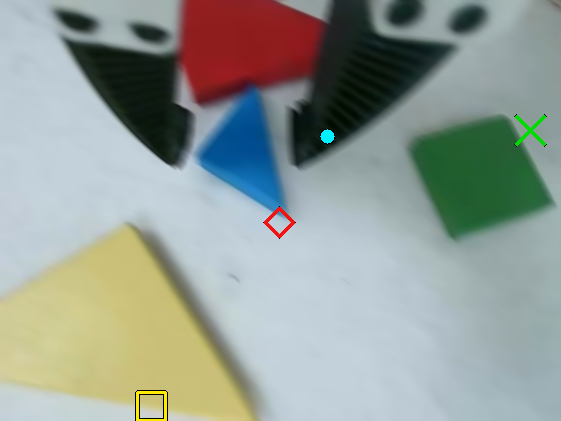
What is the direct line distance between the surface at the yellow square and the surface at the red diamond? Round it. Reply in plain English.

The Euclidean distance from the surface at the yellow square to the surface at the red diamond measures 6 cm.

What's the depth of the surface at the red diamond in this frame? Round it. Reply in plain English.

The camera is separated from the surface at the red diamond by 13 cm.

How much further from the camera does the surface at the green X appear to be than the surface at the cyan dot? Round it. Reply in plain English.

Along the optical axis, the surface at the green X is offset behind the surface at the cyan dot by 3 cm.

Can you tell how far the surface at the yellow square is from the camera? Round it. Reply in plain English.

Judging by eye, the surface at the yellow square is 11 cm from the camera.

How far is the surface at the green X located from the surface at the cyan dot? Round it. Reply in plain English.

The distance from the surface at the green X to the surface at the cyan dot is 9 cm.

